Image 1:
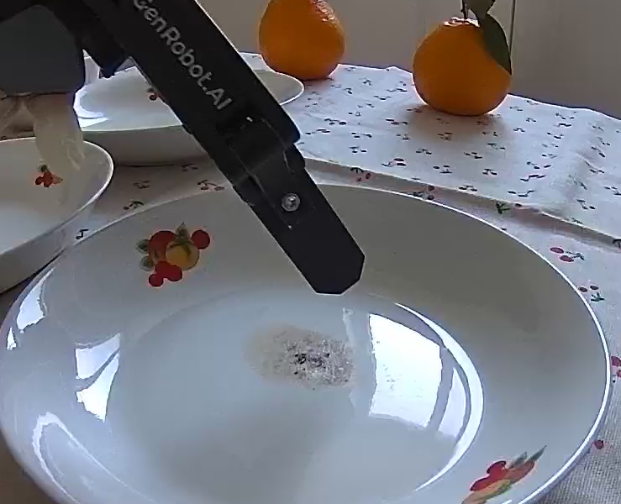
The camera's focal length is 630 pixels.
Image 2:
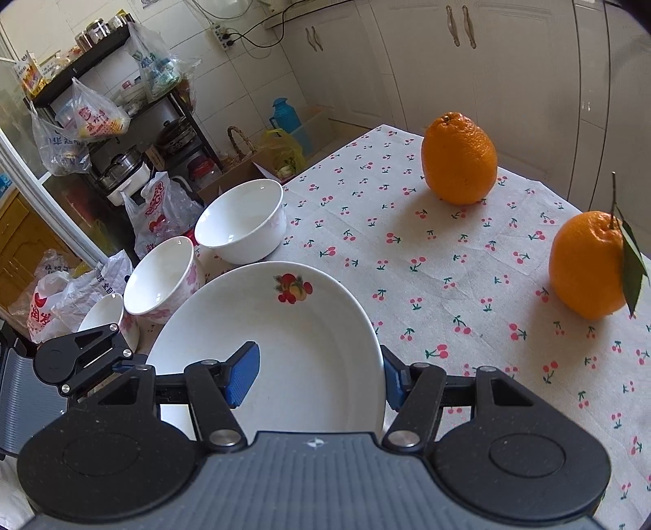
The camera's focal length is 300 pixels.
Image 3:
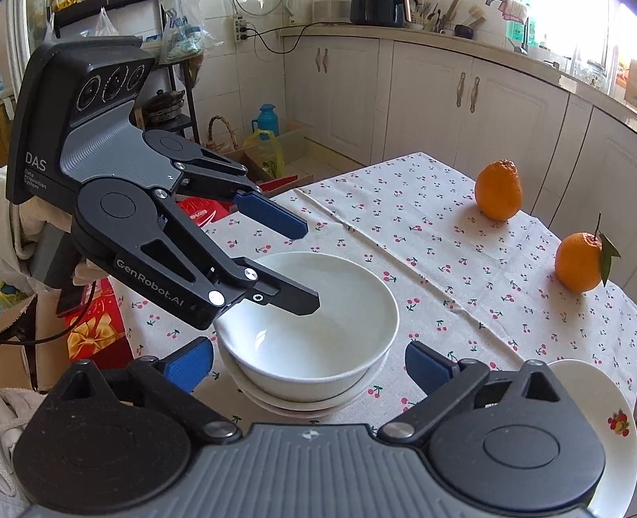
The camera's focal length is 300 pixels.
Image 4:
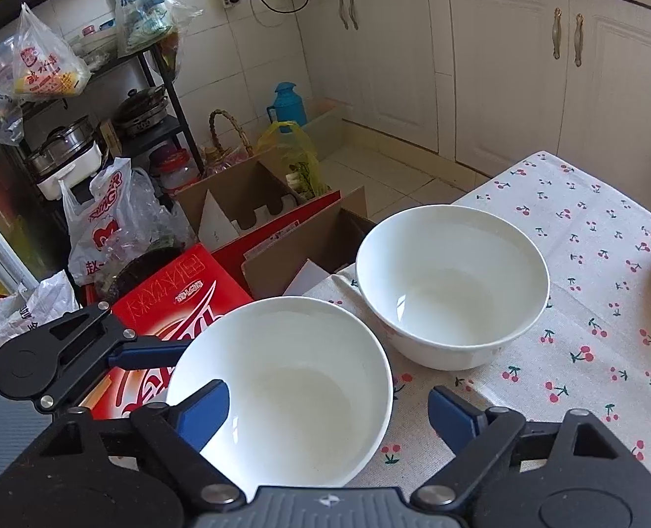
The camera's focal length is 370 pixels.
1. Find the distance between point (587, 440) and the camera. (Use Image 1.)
4.8 inches
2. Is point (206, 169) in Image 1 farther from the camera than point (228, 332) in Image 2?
yes
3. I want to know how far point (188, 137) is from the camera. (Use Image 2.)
52.5 inches
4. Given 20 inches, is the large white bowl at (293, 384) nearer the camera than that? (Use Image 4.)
yes
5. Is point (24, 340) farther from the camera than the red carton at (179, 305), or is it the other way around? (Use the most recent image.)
the red carton at (179, 305)
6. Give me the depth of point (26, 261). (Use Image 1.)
9.3 inches
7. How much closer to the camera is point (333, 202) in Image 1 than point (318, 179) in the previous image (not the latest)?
54.5 inches
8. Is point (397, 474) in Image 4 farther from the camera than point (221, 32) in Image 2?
no
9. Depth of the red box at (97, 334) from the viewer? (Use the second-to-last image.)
15.7 inches
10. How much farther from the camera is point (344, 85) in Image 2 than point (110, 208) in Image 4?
13.8 inches
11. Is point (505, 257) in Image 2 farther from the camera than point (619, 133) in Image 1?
no
